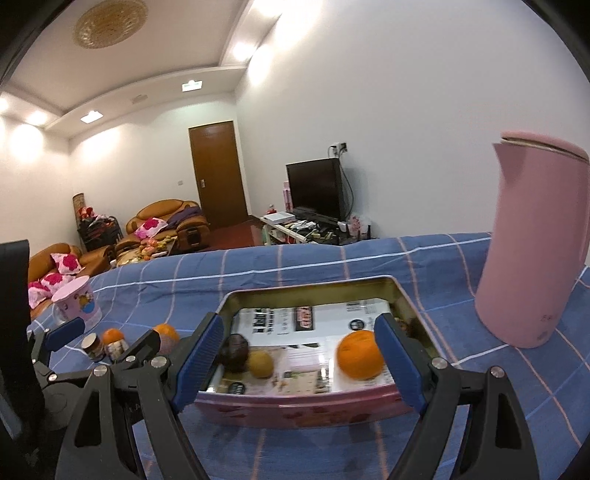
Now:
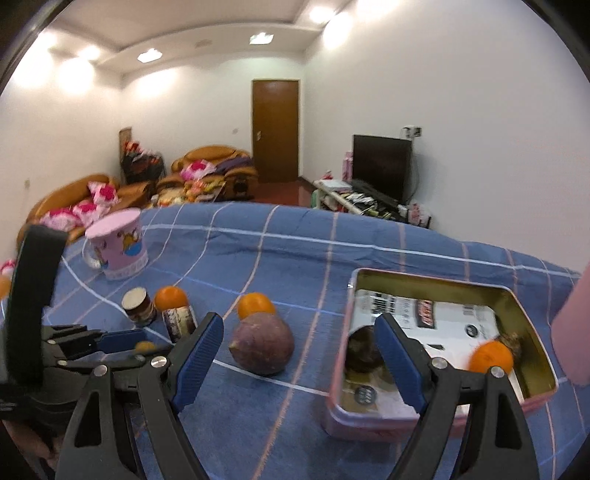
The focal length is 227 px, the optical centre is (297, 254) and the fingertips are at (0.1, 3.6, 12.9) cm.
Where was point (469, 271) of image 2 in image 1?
[348, 270]
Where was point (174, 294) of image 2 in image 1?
[113, 333]
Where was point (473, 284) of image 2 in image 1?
[350, 281]
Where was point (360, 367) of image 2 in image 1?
[235, 369]
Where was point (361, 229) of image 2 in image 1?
[245, 259]
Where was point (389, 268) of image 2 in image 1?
[267, 286]
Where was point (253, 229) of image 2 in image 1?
[168, 277]
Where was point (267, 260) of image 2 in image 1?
[179, 299]
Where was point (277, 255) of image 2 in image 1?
[185, 294]
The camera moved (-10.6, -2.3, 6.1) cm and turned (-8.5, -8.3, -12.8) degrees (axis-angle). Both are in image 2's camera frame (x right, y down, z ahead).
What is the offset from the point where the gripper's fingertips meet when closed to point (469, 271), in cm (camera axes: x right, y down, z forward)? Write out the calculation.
Match in image 1: (348, 270)
Lens distortion: too large to triangulate
Depth by eye ≈ 22.3 cm
Right of the camera ≈ 21.5 cm
Down from the camera ≈ 2.1 cm
Offset = (right, down, depth) − fingertips = (21.5, 2.1, 22.3) − (0.1, 3.6, 12.9) = (21.4, -1.5, 9.4) cm
Between the fingers? no
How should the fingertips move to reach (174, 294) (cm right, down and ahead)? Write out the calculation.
Match in image 1: (113, 333)
Lens distortion: too large to triangulate
Depth by eye ≈ 20.7 cm
Right of the camera ≈ -12.7 cm
Down from the camera ≈ 4.1 cm
Offset = (right, down, depth) − fingertips = (-12.7, 4.1, 20.7) − (0.1, 3.6, 12.9) = (-12.8, 0.5, 7.8) cm
Between the fingers? no
